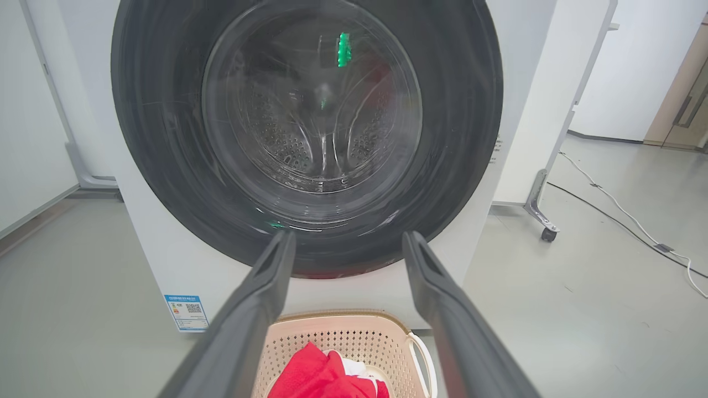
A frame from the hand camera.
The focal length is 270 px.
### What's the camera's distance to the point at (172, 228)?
16.6 inches

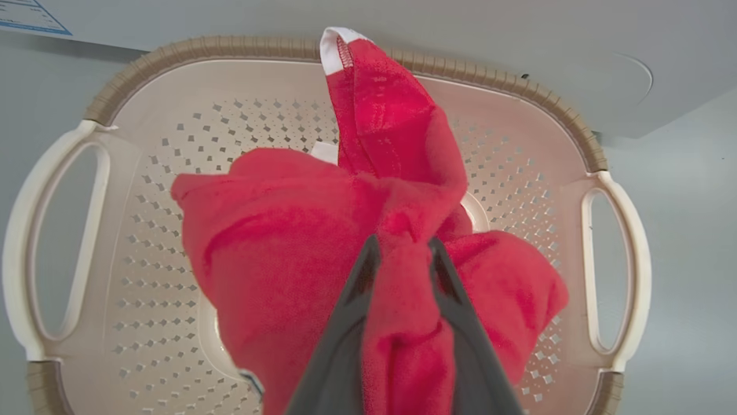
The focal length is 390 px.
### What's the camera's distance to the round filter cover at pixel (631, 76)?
10.8 inches

